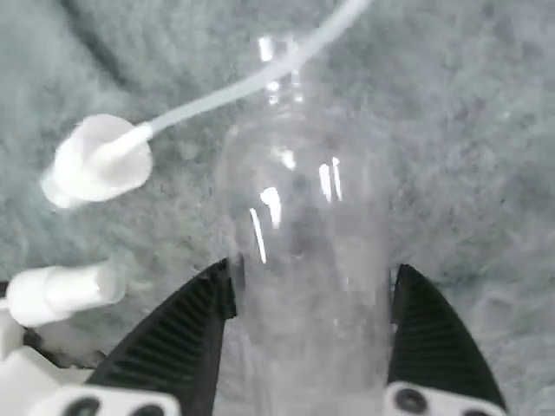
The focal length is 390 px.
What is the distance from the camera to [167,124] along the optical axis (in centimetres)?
13.7

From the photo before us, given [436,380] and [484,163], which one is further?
[484,163]

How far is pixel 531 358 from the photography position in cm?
16.5

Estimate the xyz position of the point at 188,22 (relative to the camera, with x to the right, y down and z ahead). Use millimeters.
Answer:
(-30, -58, 121)

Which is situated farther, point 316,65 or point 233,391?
point 233,391

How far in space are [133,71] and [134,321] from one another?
112 mm

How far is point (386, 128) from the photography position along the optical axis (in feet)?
0.42

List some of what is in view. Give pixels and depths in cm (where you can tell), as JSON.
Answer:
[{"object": "carpet", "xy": [486, 130], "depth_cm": 12.7}, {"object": "clear bottle", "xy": [303, 199]}]

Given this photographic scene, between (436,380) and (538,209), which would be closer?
(436,380)

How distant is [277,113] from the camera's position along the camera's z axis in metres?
0.13

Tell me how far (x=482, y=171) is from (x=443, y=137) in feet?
0.06

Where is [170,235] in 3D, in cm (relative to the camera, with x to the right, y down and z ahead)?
(-4.6, 1.1, 15.7)

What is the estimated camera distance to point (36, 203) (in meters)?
0.16

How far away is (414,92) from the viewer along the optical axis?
12.4 centimetres

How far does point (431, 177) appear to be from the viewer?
13.5 centimetres

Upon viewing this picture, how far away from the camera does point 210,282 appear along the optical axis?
0.12 m

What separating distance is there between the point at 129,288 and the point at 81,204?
4.2 centimetres

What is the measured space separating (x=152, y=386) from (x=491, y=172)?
120 mm
